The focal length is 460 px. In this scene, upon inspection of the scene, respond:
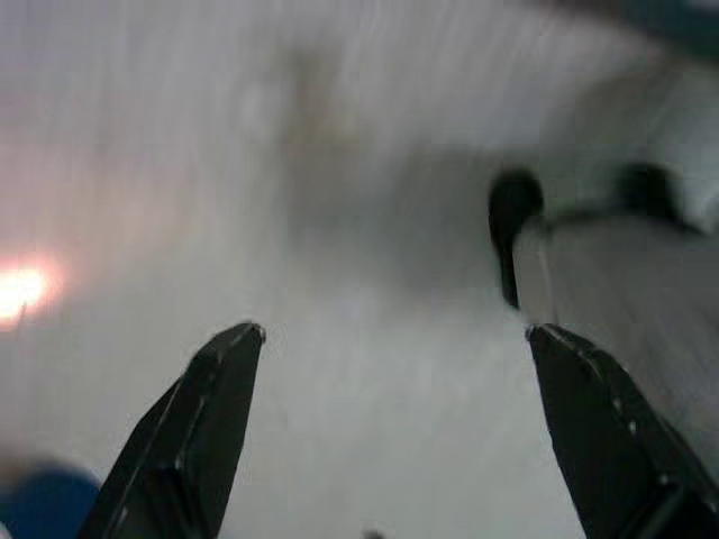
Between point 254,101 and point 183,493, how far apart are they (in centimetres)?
55.2

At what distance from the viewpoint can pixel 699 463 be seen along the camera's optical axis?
0.221 feet

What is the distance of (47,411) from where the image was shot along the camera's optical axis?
2.798 feet

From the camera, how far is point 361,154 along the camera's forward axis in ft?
1.832

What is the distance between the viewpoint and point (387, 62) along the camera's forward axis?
0.522 m

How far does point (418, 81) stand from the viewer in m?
0.524

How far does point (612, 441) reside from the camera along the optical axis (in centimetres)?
7.7

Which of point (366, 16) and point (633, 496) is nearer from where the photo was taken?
point (633, 496)

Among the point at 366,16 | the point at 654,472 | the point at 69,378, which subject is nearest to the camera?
the point at 654,472

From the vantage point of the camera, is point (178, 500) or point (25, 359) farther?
point (25, 359)

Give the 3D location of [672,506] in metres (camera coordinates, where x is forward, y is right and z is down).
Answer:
(0.066, 0.045, 0.035)

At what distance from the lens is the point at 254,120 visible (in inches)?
22.18

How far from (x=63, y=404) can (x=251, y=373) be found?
934 mm

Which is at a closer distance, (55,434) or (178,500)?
(178,500)

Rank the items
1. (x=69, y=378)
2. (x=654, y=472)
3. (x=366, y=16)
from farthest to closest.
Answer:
(x=69, y=378) → (x=366, y=16) → (x=654, y=472)

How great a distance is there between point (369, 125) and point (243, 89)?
0.524ft

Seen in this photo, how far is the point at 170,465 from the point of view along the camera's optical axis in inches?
2.60

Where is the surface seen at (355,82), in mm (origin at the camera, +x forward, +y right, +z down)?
(533, -9, -217)

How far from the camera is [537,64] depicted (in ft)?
1.664

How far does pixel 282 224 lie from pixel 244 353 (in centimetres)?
51.3

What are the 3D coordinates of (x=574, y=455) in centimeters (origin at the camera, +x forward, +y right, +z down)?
(8.9, 4.2, 3.7)
